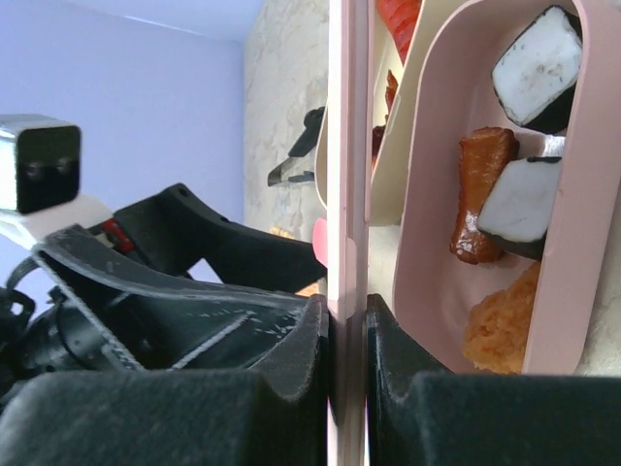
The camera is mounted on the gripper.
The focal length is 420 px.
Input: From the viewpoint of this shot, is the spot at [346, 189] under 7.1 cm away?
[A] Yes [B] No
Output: B
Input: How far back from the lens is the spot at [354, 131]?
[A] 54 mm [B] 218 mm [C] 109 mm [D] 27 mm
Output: C
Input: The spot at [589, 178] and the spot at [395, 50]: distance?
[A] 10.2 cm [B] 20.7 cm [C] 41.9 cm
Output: B
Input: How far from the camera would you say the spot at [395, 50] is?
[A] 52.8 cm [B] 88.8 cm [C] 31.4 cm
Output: C
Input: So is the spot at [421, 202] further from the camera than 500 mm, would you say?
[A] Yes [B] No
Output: B
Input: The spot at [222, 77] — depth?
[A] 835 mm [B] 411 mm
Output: A
